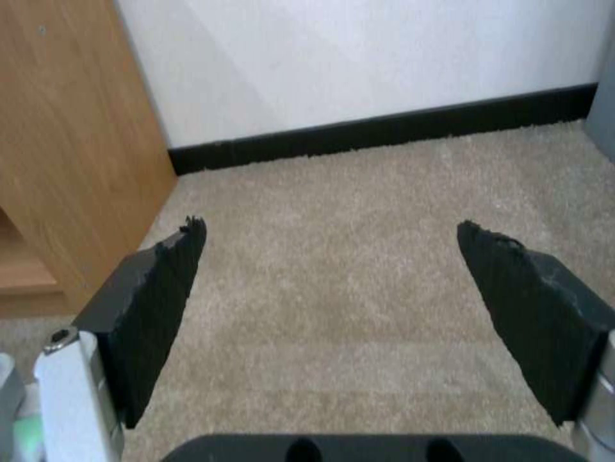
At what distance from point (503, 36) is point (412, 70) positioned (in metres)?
0.149

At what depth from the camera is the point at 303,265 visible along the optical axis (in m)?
0.480

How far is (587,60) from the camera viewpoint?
532mm

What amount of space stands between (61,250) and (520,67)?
77.6 cm

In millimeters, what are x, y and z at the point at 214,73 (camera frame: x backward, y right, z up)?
(-609, -184, 233)

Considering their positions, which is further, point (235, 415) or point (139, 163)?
point (139, 163)

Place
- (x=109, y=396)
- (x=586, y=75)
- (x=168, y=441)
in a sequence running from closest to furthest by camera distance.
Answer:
(x=109, y=396) → (x=168, y=441) → (x=586, y=75)

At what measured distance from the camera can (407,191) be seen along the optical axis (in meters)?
0.543

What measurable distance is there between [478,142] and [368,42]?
255 millimetres

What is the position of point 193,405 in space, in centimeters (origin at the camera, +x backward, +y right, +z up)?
(-37.0, -13.8, -15.4)

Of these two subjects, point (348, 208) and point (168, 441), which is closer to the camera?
point (168, 441)

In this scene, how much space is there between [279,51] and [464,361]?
48.3 centimetres

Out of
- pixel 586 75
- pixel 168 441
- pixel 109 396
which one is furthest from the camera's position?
pixel 586 75

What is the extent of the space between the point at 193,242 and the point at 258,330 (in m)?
0.323

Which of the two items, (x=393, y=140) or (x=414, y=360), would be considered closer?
(x=414, y=360)

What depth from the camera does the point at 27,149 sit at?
1.338ft

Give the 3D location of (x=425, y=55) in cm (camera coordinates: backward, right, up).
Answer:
(-55.6, 20.9, 23.7)

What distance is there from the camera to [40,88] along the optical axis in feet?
1.402

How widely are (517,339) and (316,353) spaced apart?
30.8cm

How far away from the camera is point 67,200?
458 millimetres

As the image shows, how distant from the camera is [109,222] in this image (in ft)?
1.733

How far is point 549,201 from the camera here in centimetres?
46.7

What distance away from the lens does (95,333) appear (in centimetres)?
7.1
